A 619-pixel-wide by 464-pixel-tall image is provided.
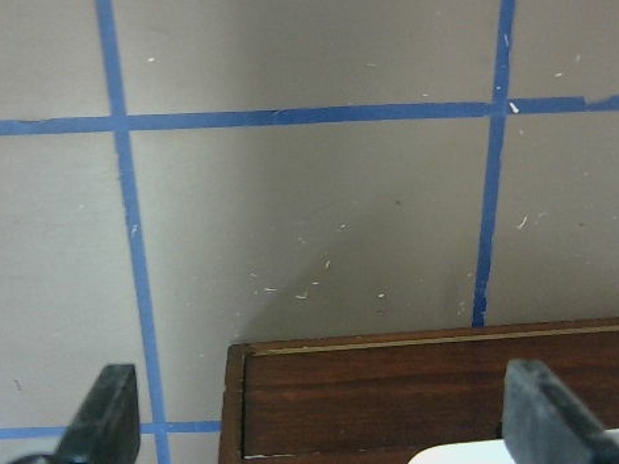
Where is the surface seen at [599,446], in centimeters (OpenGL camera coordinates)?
(5.0, -3.7, -10.9)

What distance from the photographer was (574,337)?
43.8cm

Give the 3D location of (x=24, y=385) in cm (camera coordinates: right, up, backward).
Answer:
(-21.2, -11.5, -44.9)

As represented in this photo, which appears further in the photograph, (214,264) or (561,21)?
(214,264)

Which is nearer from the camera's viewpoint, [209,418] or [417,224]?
[417,224]

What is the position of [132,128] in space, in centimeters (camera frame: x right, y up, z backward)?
(-11.2, 6.6, -38.3)

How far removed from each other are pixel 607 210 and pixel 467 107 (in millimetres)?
125

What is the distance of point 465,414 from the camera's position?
1.191ft

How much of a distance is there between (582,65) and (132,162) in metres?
0.290

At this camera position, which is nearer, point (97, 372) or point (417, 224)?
point (417, 224)

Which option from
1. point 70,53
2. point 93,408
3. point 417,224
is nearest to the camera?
point 93,408

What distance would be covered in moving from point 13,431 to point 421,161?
0.365 meters

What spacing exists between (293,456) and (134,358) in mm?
165

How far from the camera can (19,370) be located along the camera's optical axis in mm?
444

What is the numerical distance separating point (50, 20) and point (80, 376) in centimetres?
25.2

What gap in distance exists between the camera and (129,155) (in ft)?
1.279

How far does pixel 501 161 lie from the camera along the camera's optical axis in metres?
0.408

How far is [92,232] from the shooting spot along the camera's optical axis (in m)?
0.408

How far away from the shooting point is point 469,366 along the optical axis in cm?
40.9

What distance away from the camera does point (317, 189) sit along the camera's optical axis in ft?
1.334

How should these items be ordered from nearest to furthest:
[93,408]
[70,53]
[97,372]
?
[93,408], [70,53], [97,372]

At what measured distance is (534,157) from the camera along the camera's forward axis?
1.341ft

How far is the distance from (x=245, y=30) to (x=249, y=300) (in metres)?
0.182
